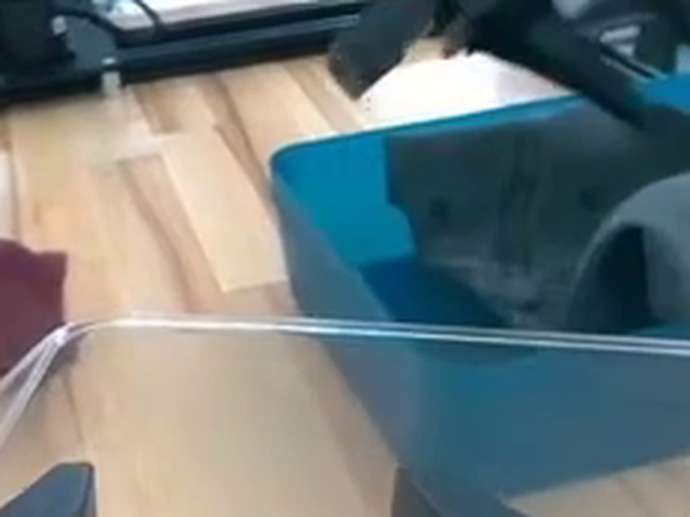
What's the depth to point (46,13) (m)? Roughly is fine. Approximately 0.70 m.
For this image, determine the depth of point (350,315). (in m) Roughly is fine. Approximately 0.38 m.
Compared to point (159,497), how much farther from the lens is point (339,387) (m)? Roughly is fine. Approximately 0.06 m.
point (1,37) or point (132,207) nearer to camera Point (132,207).
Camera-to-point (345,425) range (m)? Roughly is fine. Approximately 0.39 m.
